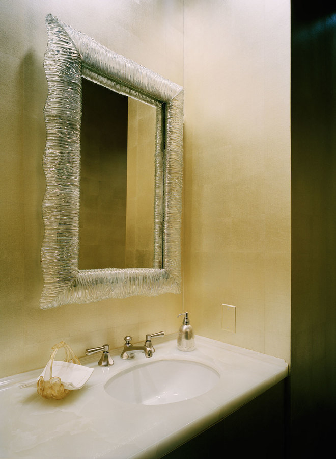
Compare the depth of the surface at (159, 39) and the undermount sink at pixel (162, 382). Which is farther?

the surface at (159, 39)

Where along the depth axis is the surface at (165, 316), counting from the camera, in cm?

about 167 centimetres

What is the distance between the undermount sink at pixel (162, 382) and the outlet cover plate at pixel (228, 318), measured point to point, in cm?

about 38 centimetres

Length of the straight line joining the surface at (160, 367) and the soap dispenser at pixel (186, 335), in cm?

about 17 centimetres

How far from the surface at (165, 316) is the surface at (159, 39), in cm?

about 128 centimetres

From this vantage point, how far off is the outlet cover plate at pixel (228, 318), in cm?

about 154 centimetres

